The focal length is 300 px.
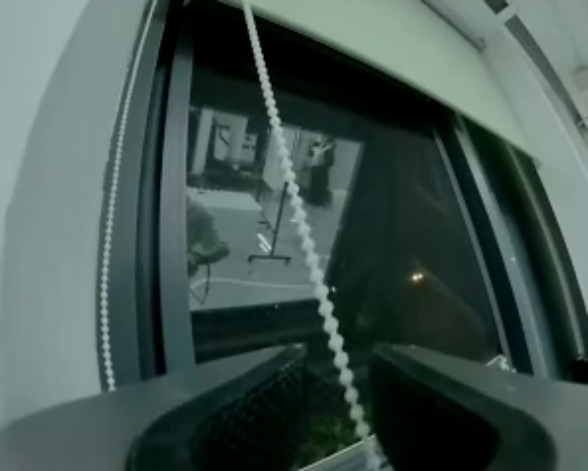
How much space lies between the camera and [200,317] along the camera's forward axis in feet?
1.088

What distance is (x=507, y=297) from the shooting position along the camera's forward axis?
547 mm

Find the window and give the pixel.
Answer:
(381, 246)

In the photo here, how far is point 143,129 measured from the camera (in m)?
0.299

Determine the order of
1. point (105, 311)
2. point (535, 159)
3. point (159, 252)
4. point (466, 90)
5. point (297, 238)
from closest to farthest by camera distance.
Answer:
point (105, 311)
point (159, 252)
point (297, 238)
point (466, 90)
point (535, 159)

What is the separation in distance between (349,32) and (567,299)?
1.743m

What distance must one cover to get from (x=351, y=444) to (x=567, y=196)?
1.213m

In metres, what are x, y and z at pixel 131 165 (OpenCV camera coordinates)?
(-0.165, -0.067, 0.282)

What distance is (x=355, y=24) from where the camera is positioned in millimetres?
505

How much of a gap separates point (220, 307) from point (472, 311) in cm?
49.2

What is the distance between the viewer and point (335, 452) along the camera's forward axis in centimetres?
34.2

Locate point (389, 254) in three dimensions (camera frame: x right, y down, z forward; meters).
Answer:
(0.161, 0.034, 0.493)

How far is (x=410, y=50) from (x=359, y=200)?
436 mm

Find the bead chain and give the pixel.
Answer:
(299,224)

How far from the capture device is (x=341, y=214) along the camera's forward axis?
47.0 centimetres

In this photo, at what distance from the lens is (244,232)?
0.388m

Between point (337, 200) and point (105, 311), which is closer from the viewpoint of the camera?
point (105, 311)

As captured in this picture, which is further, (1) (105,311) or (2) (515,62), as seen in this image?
(2) (515,62)

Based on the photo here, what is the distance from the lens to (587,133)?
2.100 meters
